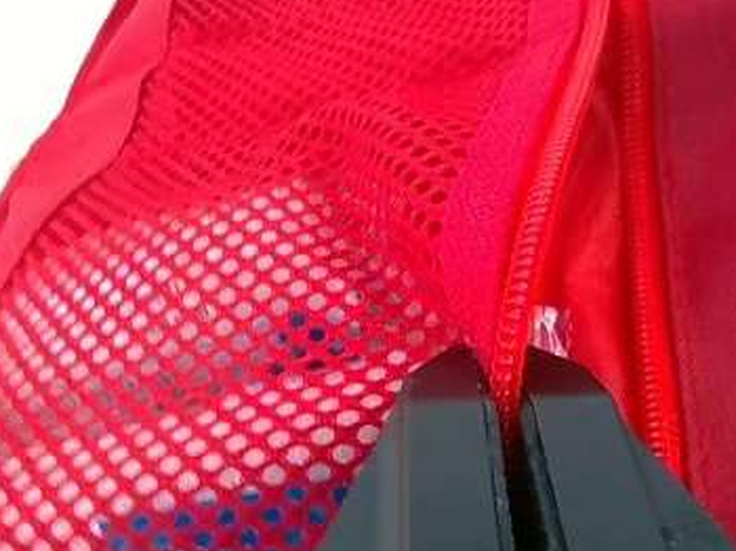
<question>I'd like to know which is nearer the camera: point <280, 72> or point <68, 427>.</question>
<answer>point <68, 427></answer>
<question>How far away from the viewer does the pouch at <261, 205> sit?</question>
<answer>13.7 centimetres</answer>
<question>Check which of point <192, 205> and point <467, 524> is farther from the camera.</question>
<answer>point <192, 205></answer>
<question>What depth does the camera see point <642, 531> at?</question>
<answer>6.3 centimetres</answer>
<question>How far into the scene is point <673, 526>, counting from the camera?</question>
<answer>6.3 centimetres</answer>
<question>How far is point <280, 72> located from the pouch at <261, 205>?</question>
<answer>4.8 centimetres</answer>
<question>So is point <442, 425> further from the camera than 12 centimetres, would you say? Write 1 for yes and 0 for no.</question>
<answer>0</answer>
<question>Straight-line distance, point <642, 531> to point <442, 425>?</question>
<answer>1.9 centimetres</answer>
